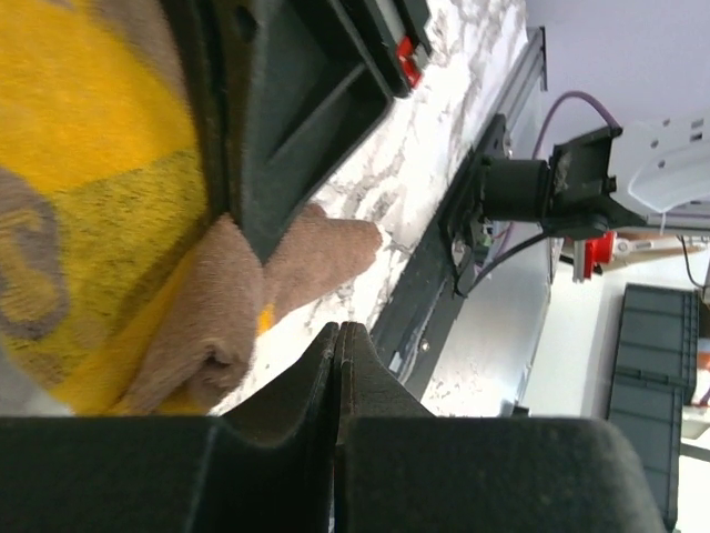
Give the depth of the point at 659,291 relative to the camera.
217.7 cm
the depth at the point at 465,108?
44.3 cm
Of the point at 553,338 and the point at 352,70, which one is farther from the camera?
The point at 553,338
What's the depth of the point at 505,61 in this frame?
53.7 cm
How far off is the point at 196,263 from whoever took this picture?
15.0 cm
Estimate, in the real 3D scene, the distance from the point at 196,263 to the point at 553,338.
236.4 cm
